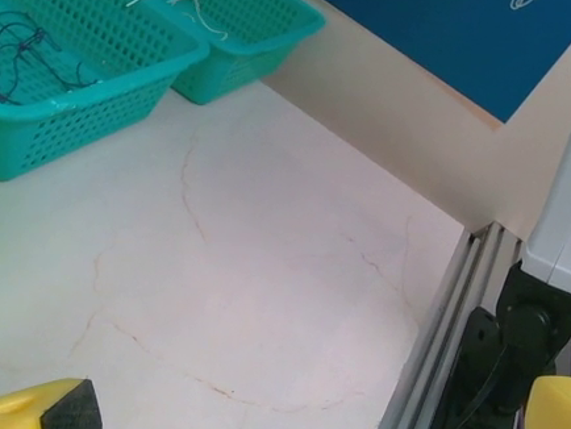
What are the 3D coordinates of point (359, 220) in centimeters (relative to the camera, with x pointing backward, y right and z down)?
(-60.8, 8.8, 0.7)

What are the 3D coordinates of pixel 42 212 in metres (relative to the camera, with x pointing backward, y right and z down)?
(-0.434, -0.201, -0.002)

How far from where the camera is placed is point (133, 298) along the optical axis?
0.41 m

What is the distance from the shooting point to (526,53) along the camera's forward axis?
635 millimetres

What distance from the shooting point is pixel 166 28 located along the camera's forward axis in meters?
0.54

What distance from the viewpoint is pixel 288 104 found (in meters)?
0.73

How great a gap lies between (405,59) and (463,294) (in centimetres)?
33.1

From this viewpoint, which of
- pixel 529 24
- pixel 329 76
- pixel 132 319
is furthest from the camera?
pixel 329 76

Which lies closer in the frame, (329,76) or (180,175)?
(180,175)

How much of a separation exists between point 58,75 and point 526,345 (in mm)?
531

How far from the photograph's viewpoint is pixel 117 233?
0.45 meters

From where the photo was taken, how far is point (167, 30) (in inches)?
21.36

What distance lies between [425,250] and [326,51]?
33.5cm

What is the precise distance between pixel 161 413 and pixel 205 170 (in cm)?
27.2

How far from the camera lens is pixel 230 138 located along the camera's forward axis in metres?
0.62

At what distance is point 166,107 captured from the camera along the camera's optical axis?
608mm

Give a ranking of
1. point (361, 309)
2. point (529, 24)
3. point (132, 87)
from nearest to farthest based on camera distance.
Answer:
1. point (132, 87)
2. point (361, 309)
3. point (529, 24)

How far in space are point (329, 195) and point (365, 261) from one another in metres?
0.10

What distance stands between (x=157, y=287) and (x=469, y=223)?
1.677ft

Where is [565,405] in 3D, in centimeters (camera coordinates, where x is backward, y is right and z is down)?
(-8.0, 4.4, 3.0)

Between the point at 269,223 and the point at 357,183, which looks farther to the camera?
the point at 357,183

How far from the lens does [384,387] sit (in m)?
0.45

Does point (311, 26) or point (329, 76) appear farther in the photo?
point (329, 76)
